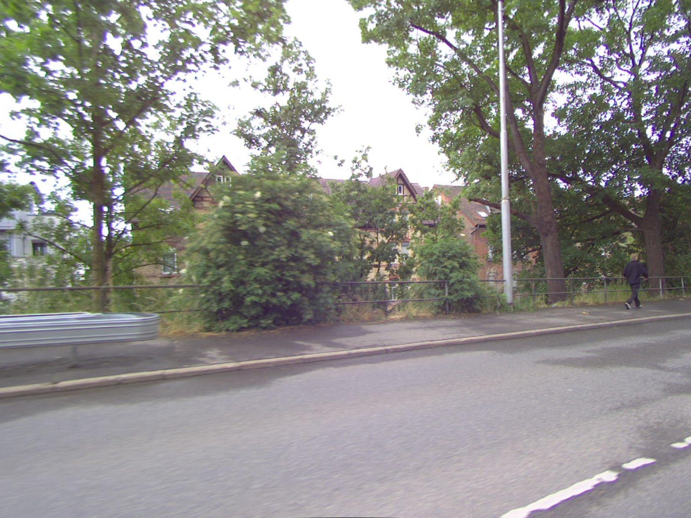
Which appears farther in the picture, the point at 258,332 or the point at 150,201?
the point at 150,201

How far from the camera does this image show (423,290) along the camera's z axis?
11517 mm

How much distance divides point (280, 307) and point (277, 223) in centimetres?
238

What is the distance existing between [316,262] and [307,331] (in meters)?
1.66

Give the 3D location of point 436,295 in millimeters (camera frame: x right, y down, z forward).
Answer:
(2456, 942, 11425)

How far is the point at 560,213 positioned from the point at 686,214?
623cm

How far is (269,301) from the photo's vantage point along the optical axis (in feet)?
29.0

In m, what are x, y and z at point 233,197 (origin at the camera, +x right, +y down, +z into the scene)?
(-2.24, -1.19, 8.57)

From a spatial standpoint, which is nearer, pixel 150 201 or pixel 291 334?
pixel 291 334

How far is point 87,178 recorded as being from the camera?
371 inches

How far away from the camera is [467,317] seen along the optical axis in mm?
10244

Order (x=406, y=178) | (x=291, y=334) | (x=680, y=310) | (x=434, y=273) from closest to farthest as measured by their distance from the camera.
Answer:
(x=291, y=334), (x=434, y=273), (x=680, y=310), (x=406, y=178)

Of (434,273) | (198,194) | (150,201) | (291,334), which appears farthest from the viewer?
(198,194)

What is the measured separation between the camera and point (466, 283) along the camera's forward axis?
11442mm

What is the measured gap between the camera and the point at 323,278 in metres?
9.45

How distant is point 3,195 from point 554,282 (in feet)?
64.8

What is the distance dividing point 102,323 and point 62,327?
1.45ft

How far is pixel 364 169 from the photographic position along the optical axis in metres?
23.1

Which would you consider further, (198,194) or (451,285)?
(198,194)

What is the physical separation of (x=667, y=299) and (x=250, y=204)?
15297mm

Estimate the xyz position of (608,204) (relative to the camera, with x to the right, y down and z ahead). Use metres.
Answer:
(13.36, -2.66, 21.41)

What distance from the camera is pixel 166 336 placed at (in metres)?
7.55

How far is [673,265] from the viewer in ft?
62.1
